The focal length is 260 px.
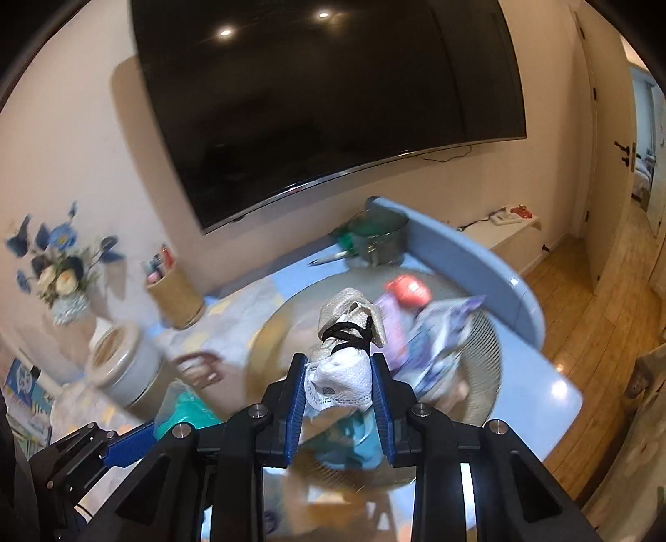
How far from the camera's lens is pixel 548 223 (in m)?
1.13

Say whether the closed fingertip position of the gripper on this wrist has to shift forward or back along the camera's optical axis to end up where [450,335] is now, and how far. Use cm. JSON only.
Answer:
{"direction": "forward", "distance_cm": 7.8}

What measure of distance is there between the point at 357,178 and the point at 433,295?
14.12 inches

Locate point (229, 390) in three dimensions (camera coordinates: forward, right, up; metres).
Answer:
(0.260, -0.119, -0.107)

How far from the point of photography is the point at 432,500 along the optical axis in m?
0.04

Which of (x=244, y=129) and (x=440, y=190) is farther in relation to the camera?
(x=440, y=190)

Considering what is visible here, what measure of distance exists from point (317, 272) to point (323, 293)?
0.15 metres

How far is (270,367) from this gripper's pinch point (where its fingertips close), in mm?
185

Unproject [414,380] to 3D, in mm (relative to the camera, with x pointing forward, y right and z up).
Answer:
(191, 64, -68)

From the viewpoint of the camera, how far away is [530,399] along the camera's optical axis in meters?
0.22

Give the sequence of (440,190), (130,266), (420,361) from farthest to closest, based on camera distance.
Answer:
(440,190), (130,266), (420,361)

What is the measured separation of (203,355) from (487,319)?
12.24 inches

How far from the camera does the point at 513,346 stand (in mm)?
273

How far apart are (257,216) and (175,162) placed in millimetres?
220

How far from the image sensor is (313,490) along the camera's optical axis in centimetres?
20.4

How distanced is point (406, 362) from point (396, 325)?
0.126ft

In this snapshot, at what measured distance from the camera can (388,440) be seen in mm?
61

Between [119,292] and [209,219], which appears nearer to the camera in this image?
[209,219]

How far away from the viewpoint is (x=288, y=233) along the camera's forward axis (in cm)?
54.5

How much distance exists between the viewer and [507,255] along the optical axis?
103.5 cm

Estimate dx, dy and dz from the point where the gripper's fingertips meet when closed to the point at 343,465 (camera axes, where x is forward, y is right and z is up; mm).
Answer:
(64, 6, -115)

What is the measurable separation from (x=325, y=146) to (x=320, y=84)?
11.3cm

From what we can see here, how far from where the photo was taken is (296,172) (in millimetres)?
382

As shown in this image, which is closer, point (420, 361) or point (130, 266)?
point (420, 361)

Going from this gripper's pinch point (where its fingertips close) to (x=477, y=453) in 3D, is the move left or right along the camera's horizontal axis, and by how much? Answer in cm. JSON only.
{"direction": "right", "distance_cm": 3.9}

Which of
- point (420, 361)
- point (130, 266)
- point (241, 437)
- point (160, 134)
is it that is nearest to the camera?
point (241, 437)

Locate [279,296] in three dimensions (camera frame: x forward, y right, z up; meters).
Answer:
(0.447, -0.098, -0.002)
